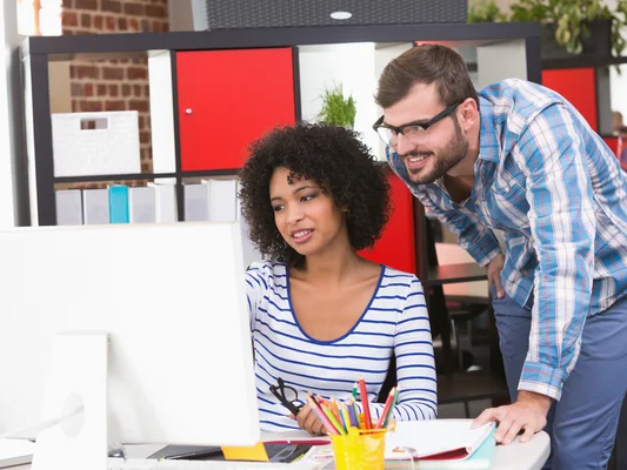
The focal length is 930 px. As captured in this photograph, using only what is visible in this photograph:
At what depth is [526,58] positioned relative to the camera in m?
3.16

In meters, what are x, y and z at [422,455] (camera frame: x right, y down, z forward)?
(0.16, 0.33, 1.40)

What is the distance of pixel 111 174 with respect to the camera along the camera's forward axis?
3087 millimetres

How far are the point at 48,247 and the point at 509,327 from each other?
124 cm

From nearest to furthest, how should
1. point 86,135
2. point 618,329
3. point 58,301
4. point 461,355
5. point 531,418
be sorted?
point 58,301 → point 531,418 → point 618,329 → point 86,135 → point 461,355

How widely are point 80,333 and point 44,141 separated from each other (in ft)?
6.41

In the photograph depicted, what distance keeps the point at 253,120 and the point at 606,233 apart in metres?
1.53

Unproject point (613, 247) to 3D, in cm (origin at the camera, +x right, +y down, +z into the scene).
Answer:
(61, 3, 189)

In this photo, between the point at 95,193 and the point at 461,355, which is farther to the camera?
the point at 461,355

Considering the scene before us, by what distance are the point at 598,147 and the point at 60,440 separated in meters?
1.18

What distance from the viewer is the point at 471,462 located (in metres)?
1.35

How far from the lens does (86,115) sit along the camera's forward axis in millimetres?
3068

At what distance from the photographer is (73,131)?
3064mm

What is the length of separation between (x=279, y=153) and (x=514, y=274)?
593mm

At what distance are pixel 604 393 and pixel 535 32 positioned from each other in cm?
165

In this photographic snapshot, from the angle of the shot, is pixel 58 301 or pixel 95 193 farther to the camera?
pixel 95 193

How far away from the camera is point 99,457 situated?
3.96 feet

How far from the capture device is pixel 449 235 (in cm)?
378

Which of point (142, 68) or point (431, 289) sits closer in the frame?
point (431, 289)

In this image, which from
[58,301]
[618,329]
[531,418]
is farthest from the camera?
[618,329]

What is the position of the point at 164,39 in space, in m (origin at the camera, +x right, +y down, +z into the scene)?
(-0.49, -0.64, 3.05)

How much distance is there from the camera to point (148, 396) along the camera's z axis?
47.5 inches

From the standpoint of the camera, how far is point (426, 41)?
10.3 ft
